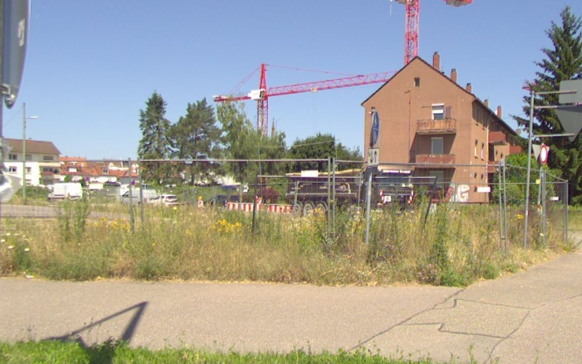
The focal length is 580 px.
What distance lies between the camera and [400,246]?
9.86 metres

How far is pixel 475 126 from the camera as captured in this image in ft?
161

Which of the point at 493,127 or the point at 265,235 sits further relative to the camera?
the point at 493,127

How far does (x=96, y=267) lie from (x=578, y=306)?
286 inches

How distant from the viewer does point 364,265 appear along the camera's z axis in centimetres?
943

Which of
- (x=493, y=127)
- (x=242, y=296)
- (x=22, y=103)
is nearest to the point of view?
(x=242, y=296)

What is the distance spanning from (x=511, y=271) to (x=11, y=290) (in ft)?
27.5

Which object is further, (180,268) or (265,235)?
(265,235)

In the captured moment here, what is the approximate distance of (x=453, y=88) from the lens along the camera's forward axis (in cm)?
4878

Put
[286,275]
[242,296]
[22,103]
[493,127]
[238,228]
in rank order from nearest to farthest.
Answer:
1. [242,296]
2. [286,275]
3. [238,228]
4. [22,103]
5. [493,127]

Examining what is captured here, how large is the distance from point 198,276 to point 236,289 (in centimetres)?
110

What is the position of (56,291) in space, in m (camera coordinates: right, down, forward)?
(-3.32, 1.49, 8.07)

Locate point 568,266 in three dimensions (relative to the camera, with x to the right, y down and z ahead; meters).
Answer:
(5.53, 1.62, 11.50)

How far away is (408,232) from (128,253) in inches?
189

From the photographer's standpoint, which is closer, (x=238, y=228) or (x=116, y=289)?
(x=116, y=289)

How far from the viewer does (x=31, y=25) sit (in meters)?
2.30

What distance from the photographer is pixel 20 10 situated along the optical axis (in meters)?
2.06

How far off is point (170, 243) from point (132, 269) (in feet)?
2.66

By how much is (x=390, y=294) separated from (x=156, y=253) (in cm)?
405

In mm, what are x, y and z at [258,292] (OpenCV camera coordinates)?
(-469, 1517, 8204)

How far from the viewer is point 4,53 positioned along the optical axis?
7.90 ft

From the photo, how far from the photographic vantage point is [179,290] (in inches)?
328

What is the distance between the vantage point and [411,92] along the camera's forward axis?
1981 inches
